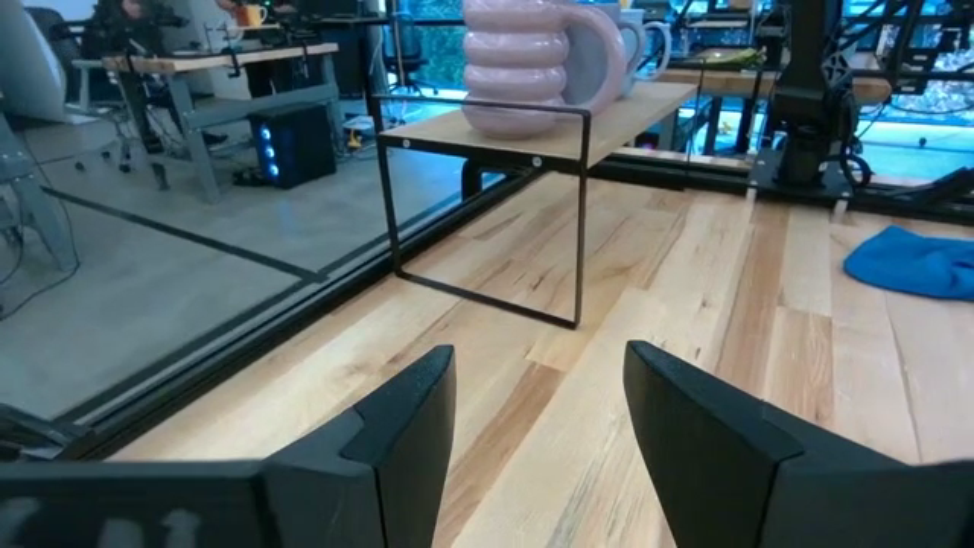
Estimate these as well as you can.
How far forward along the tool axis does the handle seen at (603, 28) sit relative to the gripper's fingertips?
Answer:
31.2 cm
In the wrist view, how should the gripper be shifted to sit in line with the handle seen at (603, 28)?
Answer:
7.2 cm right and 10.7 cm up
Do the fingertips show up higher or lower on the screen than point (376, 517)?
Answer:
higher
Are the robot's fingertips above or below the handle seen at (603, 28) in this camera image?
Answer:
below
